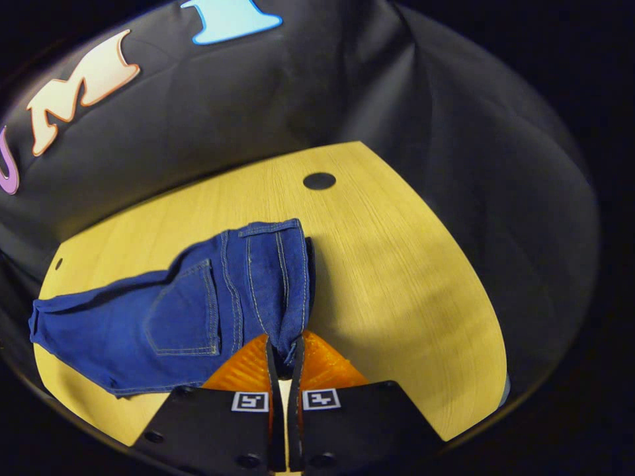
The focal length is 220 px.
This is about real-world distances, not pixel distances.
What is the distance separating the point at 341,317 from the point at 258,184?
311 mm

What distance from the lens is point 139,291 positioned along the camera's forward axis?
21.1 centimetres

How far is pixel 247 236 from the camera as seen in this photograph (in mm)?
231

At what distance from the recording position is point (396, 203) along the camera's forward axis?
12.38 inches

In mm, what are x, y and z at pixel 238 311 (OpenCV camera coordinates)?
(-74, 81, 184)

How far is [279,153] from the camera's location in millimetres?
447

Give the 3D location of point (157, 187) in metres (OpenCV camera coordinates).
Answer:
(-0.366, -0.141, 0.386)

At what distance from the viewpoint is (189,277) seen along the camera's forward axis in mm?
220

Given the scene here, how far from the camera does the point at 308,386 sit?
2.91 inches

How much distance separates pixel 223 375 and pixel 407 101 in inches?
25.19

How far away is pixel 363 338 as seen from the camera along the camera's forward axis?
0.186m

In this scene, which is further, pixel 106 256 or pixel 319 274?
pixel 106 256

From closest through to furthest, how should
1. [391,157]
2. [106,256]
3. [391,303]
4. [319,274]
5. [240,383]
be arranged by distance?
[240,383]
[391,303]
[319,274]
[106,256]
[391,157]

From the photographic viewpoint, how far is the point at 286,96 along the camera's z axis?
13.17 inches

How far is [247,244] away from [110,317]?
0.263m

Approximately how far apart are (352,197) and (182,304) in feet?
0.968

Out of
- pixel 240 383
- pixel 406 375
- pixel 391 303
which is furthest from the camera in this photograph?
pixel 391 303

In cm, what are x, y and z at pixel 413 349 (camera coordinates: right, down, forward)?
(10.1, 12.1, 16.9)

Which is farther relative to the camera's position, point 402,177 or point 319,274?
point 402,177

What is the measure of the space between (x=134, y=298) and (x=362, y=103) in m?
0.606

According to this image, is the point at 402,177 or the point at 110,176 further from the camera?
the point at 402,177

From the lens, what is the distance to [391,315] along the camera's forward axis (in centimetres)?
19.9

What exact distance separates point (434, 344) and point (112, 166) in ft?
2.156
